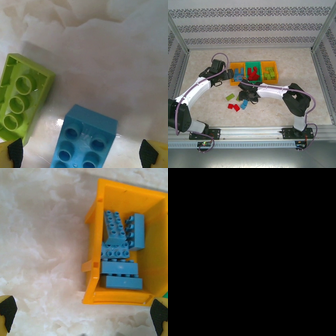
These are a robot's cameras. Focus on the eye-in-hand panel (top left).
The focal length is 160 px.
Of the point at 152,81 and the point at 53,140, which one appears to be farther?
the point at 53,140

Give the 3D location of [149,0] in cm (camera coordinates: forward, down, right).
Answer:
(8.6, -4.5, 3.5)

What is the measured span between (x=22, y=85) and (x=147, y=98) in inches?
3.24

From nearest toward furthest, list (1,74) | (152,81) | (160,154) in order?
(160,154), (152,81), (1,74)

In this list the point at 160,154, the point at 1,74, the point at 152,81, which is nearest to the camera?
the point at 160,154

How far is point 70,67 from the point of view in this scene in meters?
0.105

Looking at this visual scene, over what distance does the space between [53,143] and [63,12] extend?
0.096m

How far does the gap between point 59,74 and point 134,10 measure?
0.060 m

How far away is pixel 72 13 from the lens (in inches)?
3.83

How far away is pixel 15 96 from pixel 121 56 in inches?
2.93

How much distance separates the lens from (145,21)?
89mm

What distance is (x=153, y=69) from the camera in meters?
0.093

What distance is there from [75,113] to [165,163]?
5.3 centimetres

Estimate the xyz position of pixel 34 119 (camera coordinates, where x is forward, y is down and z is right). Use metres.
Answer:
(0.111, 0.026, -0.035)

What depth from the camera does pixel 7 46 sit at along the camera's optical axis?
0.113 meters

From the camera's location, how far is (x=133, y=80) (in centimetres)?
9.7

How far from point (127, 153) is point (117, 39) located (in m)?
0.077

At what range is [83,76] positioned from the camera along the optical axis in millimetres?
104

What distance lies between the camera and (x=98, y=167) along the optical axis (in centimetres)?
9.4

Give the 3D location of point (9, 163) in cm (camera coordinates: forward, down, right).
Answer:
(7.9, 4.2, -3.9)

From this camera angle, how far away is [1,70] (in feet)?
0.391

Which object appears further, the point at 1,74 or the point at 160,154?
the point at 1,74

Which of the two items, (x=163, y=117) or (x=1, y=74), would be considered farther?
(x=1, y=74)
